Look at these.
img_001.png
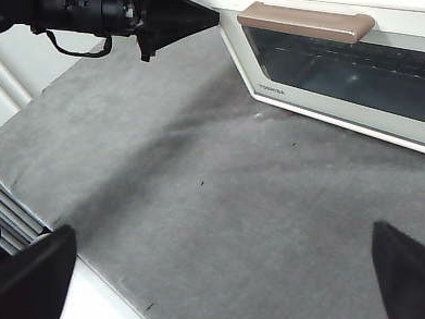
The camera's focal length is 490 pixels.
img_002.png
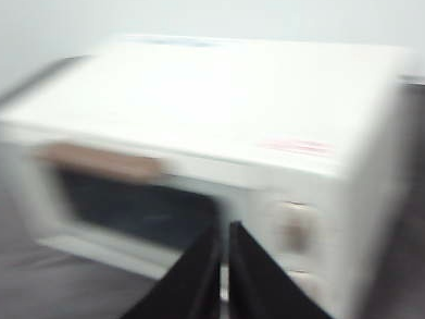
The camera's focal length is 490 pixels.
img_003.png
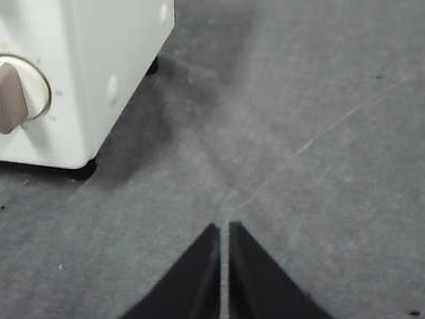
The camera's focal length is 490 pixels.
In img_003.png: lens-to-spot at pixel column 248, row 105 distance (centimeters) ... 38.6
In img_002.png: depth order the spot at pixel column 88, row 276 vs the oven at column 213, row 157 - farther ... spot at pixel column 88, row 276
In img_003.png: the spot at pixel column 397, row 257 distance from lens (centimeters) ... 26.9
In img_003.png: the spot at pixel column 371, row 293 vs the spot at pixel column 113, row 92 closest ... spot at pixel column 371, row 293
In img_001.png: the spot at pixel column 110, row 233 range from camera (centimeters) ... 62.1
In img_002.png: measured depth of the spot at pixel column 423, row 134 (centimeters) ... 66.9
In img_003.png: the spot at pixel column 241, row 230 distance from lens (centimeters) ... 11.6
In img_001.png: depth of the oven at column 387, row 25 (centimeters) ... 37.9
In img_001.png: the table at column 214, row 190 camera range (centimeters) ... 59.5
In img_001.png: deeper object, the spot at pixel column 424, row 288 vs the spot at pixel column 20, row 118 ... spot at pixel column 20, row 118
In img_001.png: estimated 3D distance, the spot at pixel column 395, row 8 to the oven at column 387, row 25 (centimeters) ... 1.9
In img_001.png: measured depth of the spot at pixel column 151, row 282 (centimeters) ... 54.8
